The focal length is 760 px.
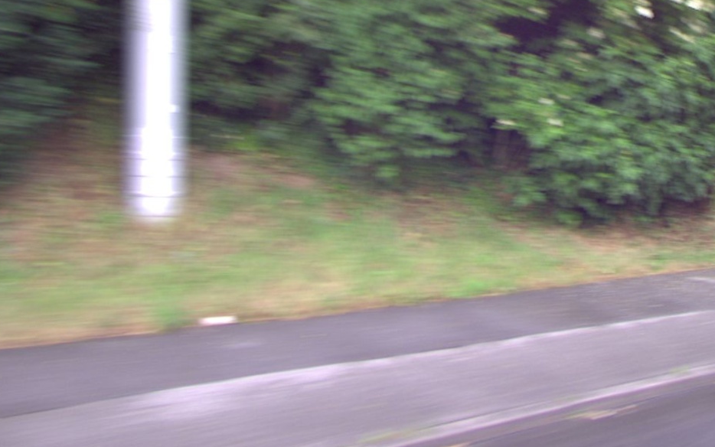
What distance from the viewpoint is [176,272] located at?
651cm

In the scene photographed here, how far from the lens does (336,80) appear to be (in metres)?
7.82

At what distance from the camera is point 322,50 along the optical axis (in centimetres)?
815

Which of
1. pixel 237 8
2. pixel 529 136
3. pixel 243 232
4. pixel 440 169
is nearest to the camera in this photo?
pixel 243 232

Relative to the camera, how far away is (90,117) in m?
8.24

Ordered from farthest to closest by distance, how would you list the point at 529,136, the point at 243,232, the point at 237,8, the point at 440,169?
the point at 440,169
the point at 529,136
the point at 237,8
the point at 243,232

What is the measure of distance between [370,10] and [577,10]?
7.89 feet

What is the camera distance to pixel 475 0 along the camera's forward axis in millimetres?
7511

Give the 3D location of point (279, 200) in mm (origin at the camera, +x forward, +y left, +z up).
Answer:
(7895, 765, 234)

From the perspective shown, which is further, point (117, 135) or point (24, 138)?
point (117, 135)

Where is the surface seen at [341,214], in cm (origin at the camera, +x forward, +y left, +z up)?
(813, 15, 10)

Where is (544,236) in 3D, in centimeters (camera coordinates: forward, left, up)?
(854, -214, -15)

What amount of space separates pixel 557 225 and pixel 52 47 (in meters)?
5.69

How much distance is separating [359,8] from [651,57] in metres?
3.16

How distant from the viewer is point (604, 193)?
8.57 m

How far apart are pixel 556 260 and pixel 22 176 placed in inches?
201

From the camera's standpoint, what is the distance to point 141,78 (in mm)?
7261

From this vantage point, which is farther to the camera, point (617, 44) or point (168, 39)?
point (617, 44)

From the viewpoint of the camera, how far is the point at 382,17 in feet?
25.3

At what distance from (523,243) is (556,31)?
253 centimetres

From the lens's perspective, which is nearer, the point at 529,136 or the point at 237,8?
the point at 237,8

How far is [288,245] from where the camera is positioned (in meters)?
7.33

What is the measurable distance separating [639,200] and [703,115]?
1.30 meters
